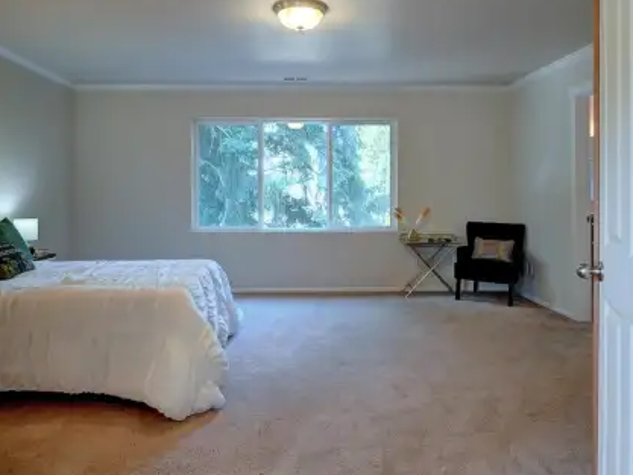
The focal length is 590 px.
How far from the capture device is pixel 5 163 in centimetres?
476

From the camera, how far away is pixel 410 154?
252 inches

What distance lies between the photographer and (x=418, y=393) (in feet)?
10.8

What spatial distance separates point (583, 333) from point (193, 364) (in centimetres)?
319

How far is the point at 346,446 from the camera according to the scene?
2608 mm

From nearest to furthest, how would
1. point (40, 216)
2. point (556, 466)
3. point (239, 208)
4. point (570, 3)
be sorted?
1. point (556, 466)
2. point (570, 3)
3. point (40, 216)
4. point (239, 208)

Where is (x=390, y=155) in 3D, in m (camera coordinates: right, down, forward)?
(0.82, -0.91, 6.45)

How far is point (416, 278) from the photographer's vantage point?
21.2 ft

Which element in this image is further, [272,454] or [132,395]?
[132,395]

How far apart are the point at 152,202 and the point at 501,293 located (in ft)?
12.7

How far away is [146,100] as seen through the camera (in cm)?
625

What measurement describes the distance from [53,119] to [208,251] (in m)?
2.05

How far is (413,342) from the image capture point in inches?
174

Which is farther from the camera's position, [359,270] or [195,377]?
[359,270]

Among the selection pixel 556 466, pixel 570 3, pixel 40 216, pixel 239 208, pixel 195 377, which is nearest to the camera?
pixel 556 466

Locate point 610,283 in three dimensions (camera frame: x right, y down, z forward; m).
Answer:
(0.81, 0.12, 1.63)

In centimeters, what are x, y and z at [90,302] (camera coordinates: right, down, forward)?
(-117, 33, 304)

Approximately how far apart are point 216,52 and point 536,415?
3.53 m

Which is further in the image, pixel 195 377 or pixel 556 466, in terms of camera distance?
pixel 195 377

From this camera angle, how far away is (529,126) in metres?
5.91

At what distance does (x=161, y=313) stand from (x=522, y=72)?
4.23m

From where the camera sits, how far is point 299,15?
336 centimetres

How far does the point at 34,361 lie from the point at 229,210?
141 inches
